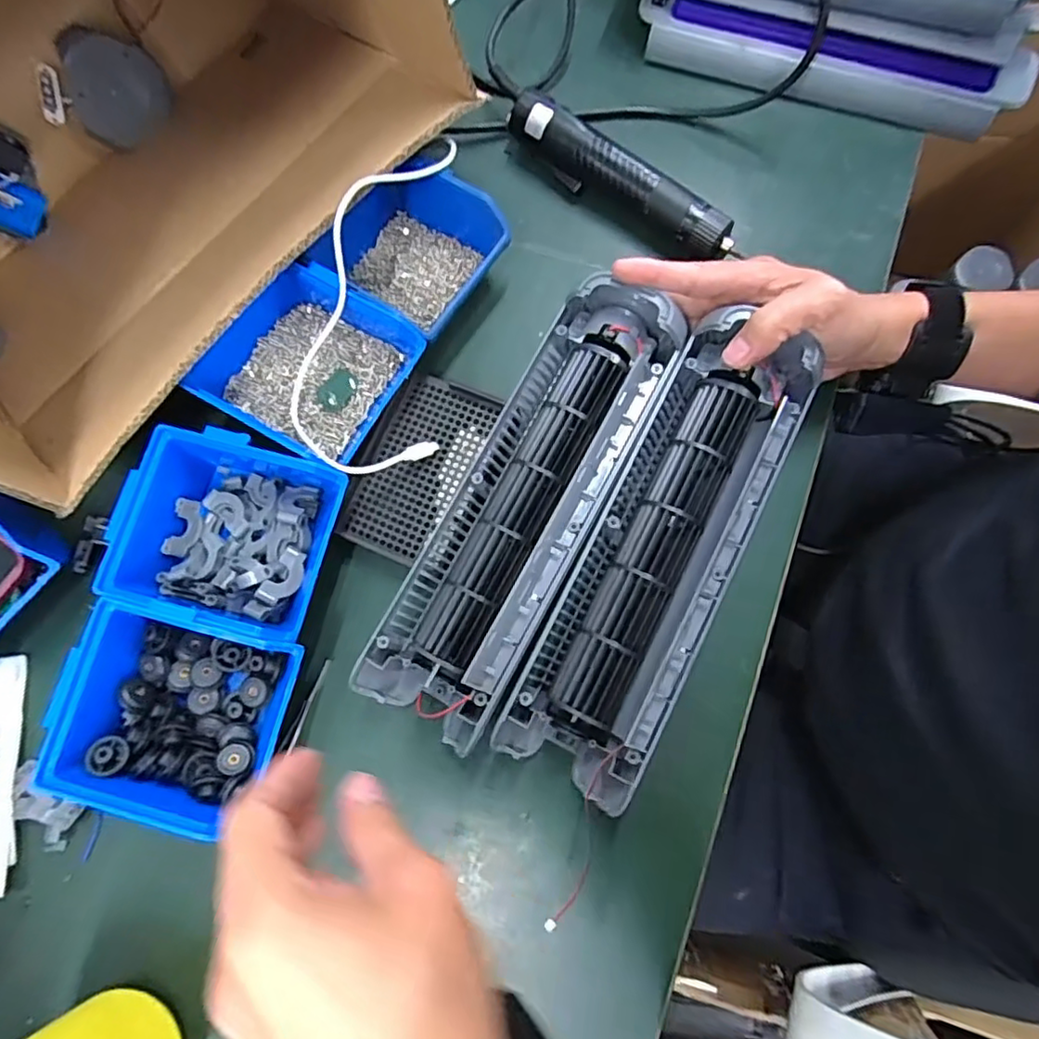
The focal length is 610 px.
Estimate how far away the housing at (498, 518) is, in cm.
39.6
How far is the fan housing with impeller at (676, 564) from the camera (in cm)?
38.2
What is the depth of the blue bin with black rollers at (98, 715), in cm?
39.8
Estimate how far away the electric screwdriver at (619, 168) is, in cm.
47.5
